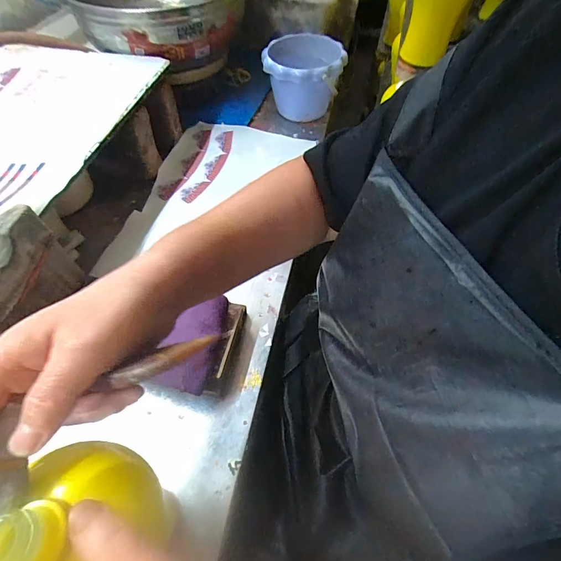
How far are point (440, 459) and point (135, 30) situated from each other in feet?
2.33

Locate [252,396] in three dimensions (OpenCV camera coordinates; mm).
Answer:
(-32, 135, 396)

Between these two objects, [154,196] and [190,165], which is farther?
[190,165]

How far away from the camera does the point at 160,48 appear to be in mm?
579

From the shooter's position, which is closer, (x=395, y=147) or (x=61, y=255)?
(x=395, y=147)

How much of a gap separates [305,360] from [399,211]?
0.772 ft

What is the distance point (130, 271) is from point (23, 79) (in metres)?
0.58

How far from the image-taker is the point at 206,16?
2.037ft

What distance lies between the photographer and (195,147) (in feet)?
2.20

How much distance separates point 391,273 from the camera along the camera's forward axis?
0.24 m

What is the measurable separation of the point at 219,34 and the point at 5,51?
1.284 ft

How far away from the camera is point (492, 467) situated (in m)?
0.19

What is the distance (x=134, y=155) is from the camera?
1.748 feet

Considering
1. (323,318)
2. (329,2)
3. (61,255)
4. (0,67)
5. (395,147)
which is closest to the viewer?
(395,147)

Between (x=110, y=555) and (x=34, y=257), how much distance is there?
309 millimetres

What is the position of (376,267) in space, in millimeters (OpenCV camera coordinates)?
(70, -9, 248)

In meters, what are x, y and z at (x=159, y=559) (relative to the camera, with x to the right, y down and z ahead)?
(-0.062, 0.143, 0.175)

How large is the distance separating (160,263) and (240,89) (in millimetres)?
776

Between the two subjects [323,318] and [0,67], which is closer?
[323,318]

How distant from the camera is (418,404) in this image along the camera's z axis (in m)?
0.23

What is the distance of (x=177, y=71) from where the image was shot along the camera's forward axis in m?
0.64

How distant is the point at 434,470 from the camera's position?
21.4 cm

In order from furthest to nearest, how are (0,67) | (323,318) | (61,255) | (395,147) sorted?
(0,67) > (61,255) > (323,318) > (395,147)
